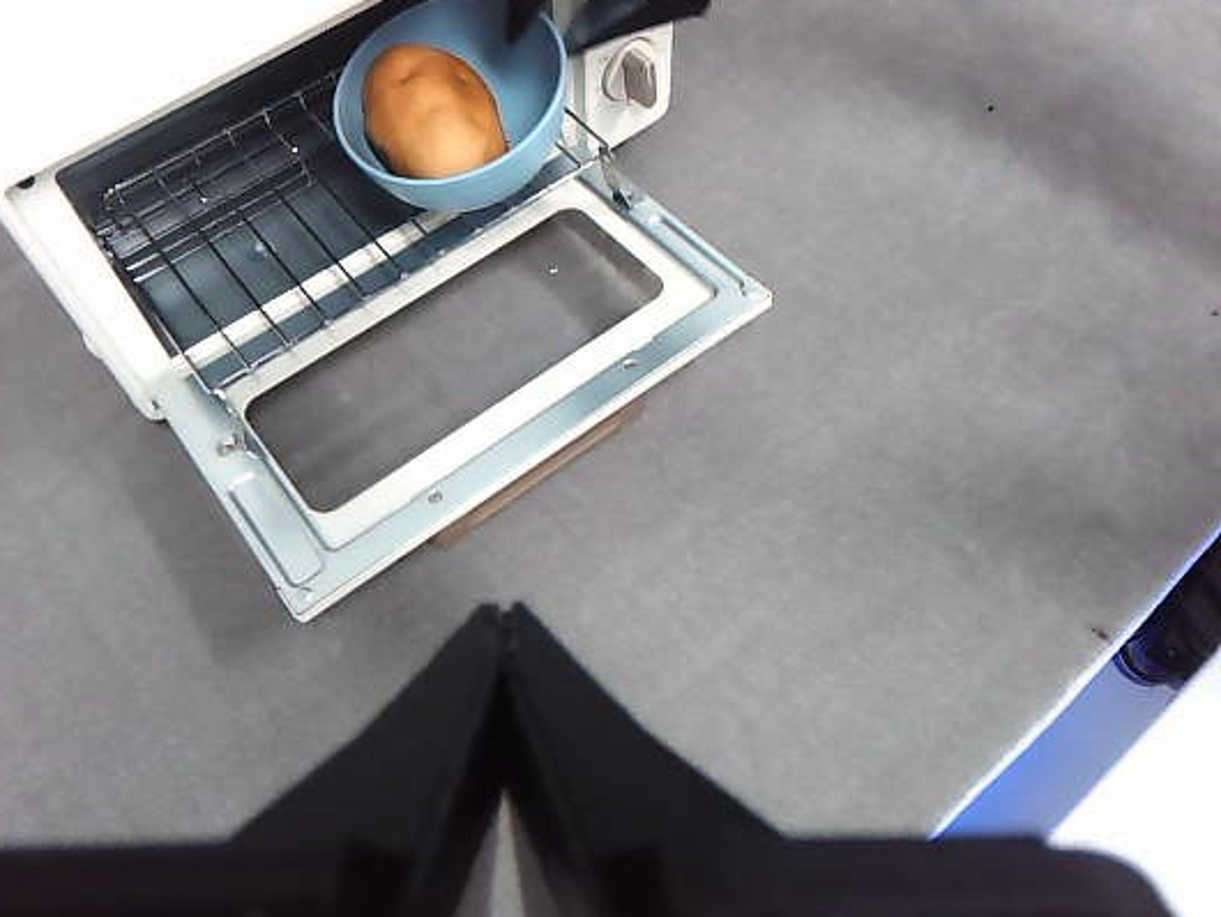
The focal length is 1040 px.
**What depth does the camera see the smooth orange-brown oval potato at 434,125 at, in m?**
0.529 metres.

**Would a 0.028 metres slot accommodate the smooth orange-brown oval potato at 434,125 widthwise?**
No.

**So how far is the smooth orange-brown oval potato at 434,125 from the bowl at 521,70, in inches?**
2.6 inches.

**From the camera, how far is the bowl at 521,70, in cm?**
55.8 centimetres.

